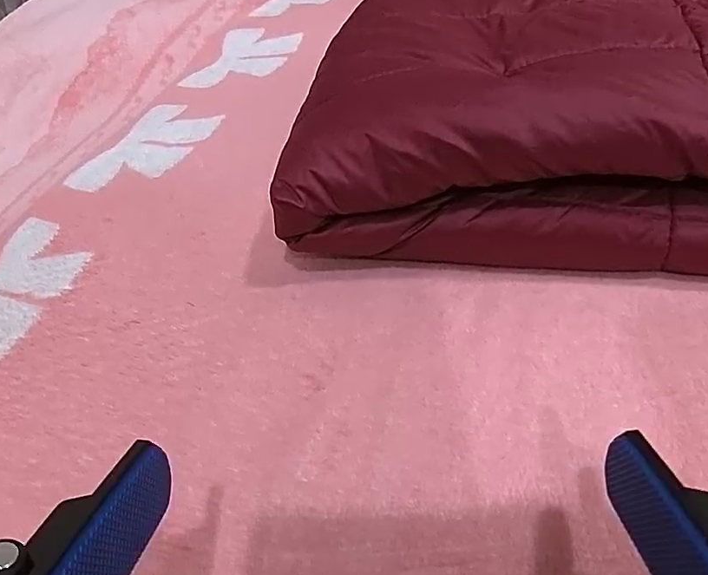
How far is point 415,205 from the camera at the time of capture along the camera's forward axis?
0.629 feet

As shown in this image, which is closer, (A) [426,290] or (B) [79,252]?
(A) [426,290]

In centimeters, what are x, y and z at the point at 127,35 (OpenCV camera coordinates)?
(-23.4, -25.4, 46.4)

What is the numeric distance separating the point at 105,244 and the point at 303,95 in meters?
0.183

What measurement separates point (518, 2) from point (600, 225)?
4.73 inches

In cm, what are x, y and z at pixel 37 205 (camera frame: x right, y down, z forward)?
(-21.7, -5.5, 31.7)

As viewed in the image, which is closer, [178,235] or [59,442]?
[59,442]

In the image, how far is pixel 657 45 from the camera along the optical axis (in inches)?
6.56

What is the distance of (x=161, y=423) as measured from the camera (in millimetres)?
172

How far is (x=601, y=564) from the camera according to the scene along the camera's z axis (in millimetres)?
112

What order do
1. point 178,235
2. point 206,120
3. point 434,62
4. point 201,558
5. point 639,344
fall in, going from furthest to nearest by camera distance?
point 206,120 → point 178,235 → point 434,62 → point 639,344 → point 201,558

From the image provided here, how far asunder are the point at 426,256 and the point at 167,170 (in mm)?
196

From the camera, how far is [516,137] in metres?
0.159

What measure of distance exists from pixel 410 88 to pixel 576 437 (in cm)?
13.0

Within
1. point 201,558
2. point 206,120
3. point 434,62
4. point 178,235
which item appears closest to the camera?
point 201,558

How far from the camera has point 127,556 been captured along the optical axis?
0.285ft

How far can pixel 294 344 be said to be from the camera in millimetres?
189

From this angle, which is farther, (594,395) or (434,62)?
(434,62)

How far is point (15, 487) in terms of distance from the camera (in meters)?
0.157

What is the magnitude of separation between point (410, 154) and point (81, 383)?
0.153 meters

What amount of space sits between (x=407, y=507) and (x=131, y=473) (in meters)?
0.075

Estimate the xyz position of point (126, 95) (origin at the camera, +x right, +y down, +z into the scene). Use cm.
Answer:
(-21.3, -17.6, 44.1)

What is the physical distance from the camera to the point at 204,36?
48.6 cm
